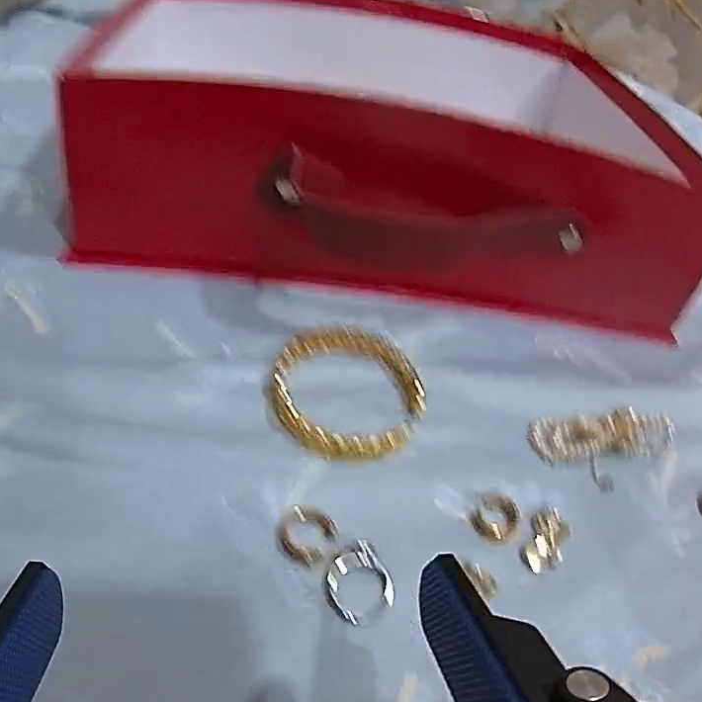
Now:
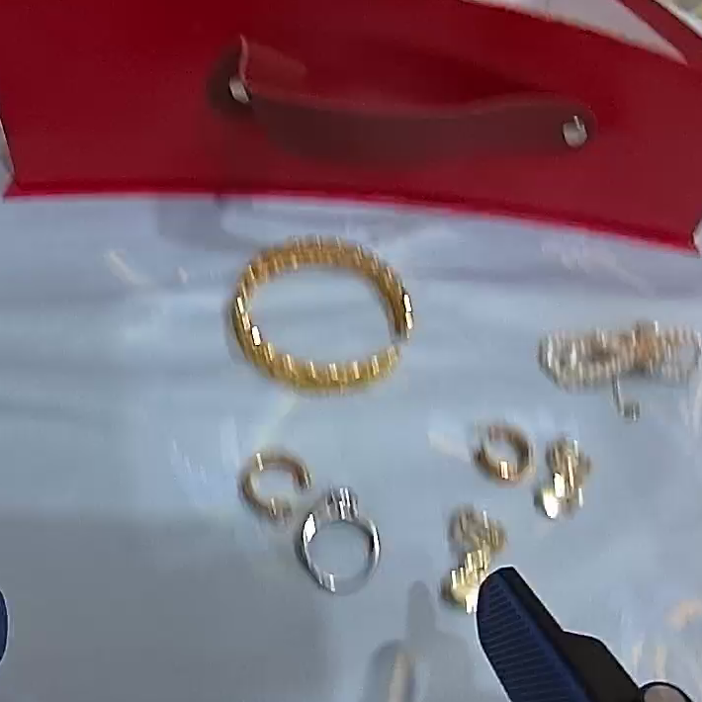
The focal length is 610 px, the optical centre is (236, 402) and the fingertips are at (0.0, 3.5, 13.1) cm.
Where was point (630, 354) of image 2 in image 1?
[607, 436]
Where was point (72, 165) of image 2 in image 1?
[127, 240]
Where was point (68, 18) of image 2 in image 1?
[141, 111]
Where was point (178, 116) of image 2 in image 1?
[228, 207]
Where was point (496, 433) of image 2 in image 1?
[490, 500]
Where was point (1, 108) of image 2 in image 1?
[70, 184]
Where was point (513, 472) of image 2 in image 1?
[503, 533]
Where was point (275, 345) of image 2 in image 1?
[308, 418]
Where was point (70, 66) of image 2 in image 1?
[139, 154]
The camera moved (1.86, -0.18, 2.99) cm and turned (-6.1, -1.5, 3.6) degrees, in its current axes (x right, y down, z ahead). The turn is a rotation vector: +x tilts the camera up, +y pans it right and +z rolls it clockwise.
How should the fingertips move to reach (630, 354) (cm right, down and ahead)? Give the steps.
Match in image 1: (607, 436)
Lens distortion: too large to triangulate
Estimated depth ≈ 18.0 cm
Right of the camera ≈ 13.7 cm
Down from the camera ≈ -1.7 cm
Offset = (right, down, depth) - fingertips = (13.7, -1.7, 18.0) - (0.0, 3.5, 13.1) = (13.7, -5.2, 4.9) cm
Between the fingers? no
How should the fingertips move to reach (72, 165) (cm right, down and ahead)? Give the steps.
Match in image 1: (127, 240)
Lens distortion: too large to triangulate
Estimated depth ≈ 22.6 cm
Right of the camera ≈ -6.6 cm
Down from the camera ≈ -9.5 cm
Offset = (right, down, depth) - fingertips = (-6.6, -9.5, 22.6) - (0.0, 3.5, 13.1) = (-6.6, -13.0, 9.5) cm
Between the fingers? no
